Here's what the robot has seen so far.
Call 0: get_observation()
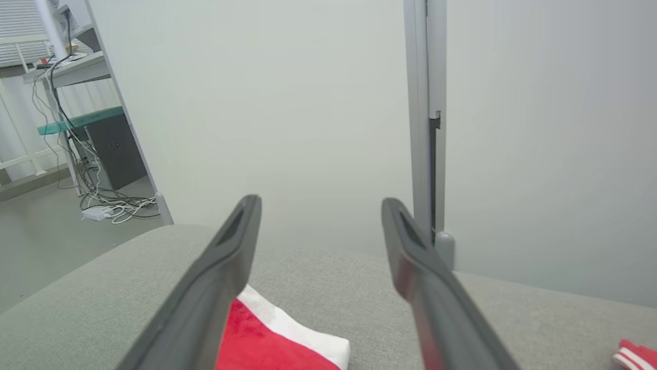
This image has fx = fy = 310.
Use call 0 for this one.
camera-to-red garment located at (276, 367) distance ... 23.2 centimeters
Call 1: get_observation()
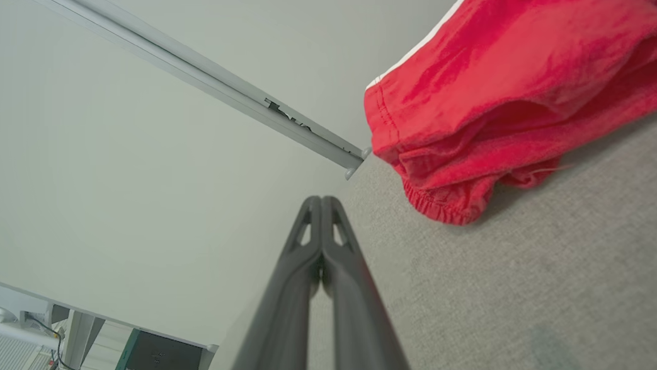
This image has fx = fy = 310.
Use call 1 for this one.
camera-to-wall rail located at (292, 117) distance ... 72.7 centimeters
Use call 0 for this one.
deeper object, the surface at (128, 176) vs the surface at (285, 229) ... the surface at (128, 176)
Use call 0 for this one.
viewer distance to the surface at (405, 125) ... 63.7 centimeters
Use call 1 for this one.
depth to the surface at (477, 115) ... 15.7 centimeters
